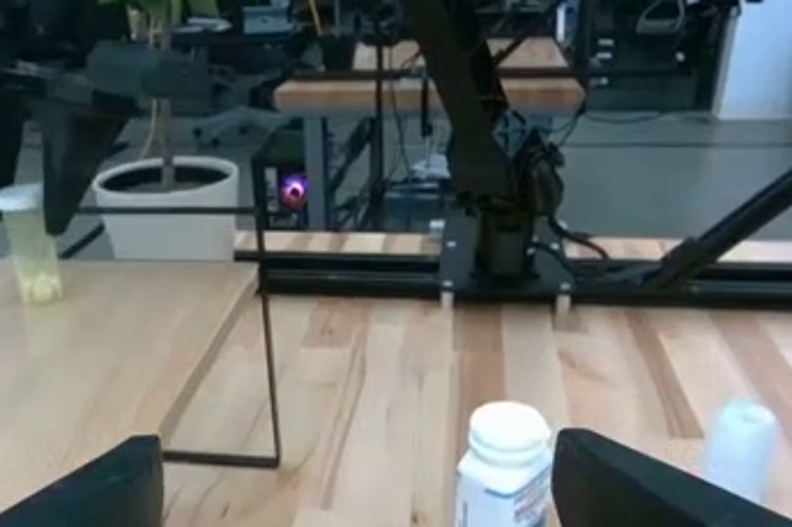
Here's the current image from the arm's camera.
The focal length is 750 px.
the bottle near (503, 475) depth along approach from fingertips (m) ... 0.243
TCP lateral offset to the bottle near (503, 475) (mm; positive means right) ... 101
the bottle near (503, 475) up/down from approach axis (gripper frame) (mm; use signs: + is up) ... -144
